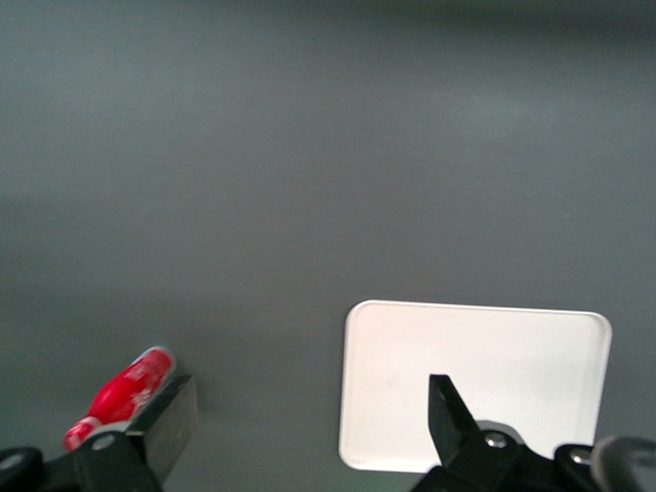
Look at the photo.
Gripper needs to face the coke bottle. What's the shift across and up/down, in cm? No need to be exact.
Translate 24 cm left and 16 cm down.
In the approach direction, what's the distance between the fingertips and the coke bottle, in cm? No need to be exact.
Roughly 29 cm ahead of the tips.
